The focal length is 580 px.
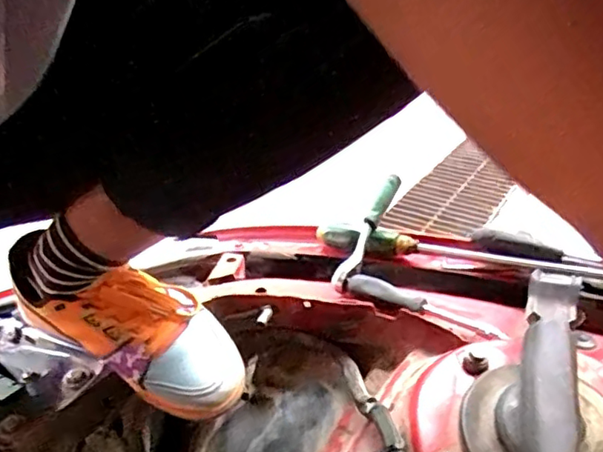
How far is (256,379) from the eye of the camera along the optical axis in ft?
2.084

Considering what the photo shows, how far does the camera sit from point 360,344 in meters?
0.578

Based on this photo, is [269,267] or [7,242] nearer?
[7,242]

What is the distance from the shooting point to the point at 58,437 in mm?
527

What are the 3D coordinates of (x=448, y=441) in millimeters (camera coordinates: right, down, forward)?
(102, 151, 405)

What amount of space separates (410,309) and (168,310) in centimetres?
22.5

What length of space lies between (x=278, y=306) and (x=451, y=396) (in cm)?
22.5

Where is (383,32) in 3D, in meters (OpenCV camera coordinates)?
(0.026, -0.061, 0.182)

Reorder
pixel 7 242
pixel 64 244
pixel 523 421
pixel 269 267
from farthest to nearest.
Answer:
pixel 269 267, pixel 7 242, pixel 64 244, pixel 523 421

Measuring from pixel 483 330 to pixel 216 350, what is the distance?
0.247 meters

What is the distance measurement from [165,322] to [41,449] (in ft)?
0.503

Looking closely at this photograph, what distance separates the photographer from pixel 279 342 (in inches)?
24.76

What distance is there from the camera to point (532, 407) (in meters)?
0.380

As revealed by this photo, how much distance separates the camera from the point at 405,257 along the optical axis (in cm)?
63.0

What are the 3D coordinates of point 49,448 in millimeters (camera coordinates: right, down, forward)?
(-226, 199, 519)

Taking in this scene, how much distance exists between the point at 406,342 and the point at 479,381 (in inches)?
4.76

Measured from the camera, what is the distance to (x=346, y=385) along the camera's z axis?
568 mm

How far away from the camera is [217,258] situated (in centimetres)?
74.7

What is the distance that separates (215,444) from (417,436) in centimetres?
29.1

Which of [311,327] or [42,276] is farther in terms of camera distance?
[311,327]

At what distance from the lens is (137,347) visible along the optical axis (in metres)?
0.515

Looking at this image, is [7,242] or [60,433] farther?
[7,242]

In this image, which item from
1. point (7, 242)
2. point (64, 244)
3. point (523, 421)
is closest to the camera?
point (523, 421)
